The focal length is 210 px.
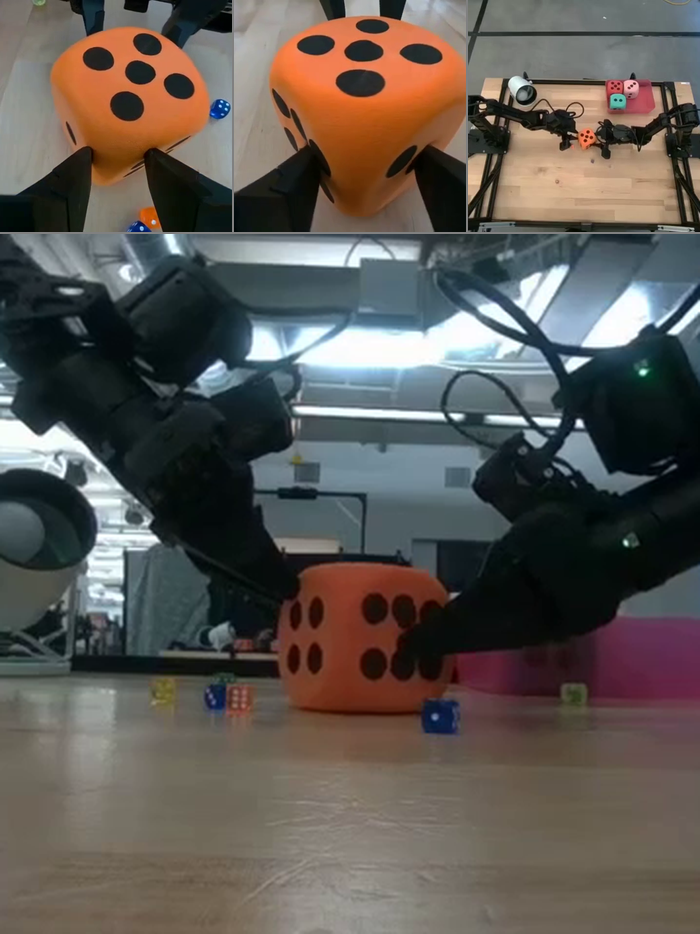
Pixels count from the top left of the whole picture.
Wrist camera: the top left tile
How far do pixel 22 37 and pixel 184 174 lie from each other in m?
0.241

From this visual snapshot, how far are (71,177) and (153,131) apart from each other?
0.055m

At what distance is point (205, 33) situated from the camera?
29.2cm

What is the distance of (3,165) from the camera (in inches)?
6.80

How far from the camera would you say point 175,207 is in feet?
0.245

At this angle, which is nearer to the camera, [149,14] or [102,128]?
[102,128]

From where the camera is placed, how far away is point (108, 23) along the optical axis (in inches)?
10.59

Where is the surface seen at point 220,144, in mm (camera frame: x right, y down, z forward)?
(107, 30, 223)

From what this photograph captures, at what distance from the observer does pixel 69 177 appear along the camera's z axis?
0.069m

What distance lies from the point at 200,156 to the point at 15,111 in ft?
0.613

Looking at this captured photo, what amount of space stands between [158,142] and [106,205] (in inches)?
3.72

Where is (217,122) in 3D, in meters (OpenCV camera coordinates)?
(0.108, 0.007, 0.234)

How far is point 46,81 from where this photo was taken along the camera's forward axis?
0.716 feet

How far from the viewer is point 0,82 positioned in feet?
0.680

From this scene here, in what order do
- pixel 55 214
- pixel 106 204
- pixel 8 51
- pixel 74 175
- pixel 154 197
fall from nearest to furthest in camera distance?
pixel 55 214, pixel 74 175, pixel 154 197, pixel 106 204, pixel 8 51

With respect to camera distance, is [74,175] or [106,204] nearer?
[74,175]

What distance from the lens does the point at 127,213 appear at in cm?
17.6
